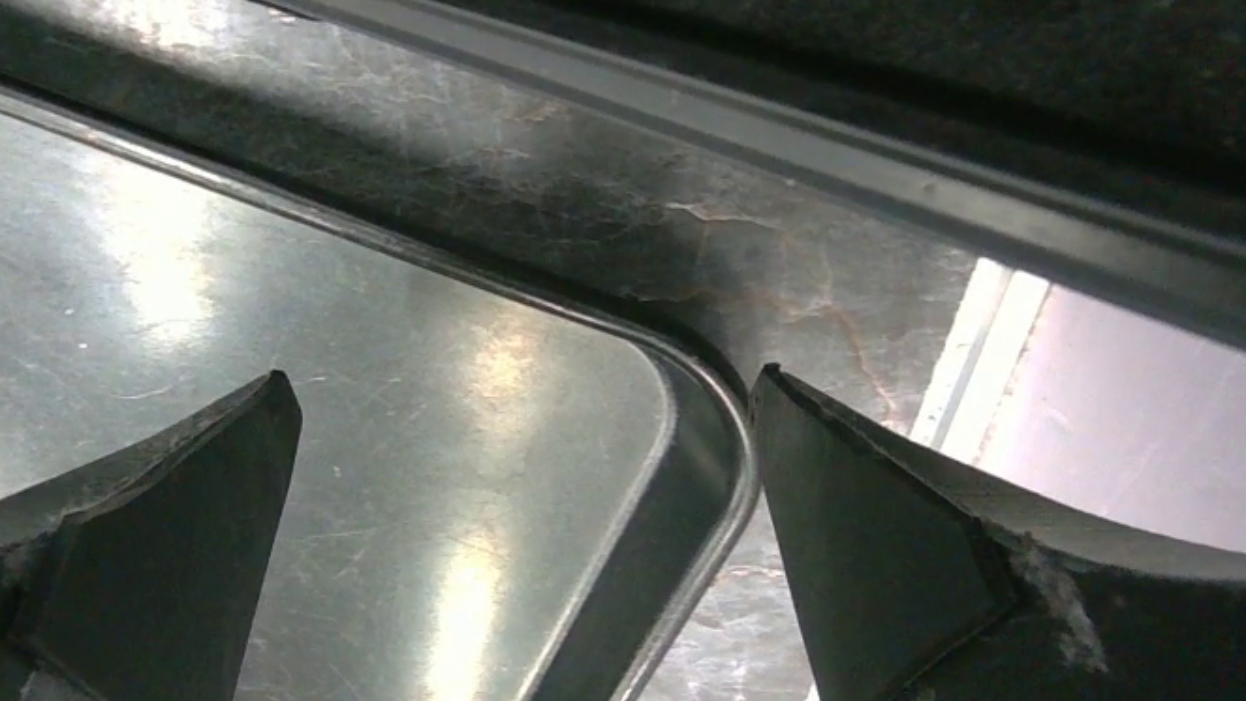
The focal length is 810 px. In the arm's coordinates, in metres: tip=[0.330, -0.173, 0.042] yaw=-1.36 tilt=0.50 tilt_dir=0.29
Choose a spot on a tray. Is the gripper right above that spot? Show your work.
Tray: pixel (23, 282)
Going straight down, the gripper lands at: (530, 316)
Offset right in the picture ≈ -0.116 m
Offset up in the picture ≈ 0.005 m
Picture right, in the arm's axes = (cos(yaw), sin(yaw)) = (cos(-1.36), sin(-1.36)) = (0.209, -0.978)
Picture up, in the arm's axes = (-sin(yaw), cos(yaw)) = (0.978, 0.209)
Move = offset right × picture right + offset up × picture up = -0.116 × (0.209, -0.978) + 0.005 × (0.978, 0.209) = (-0.019, 0.114) m
Target = tip + move = (0.330, -0.173) + (-0.019, 0.114) = (0.311, -0.059) m
Length of the move = √((-0.019)² + 0.114²) = 0.116 m
Lined up (within 0.02 m)? 0.116 ≥ 0.02, so no
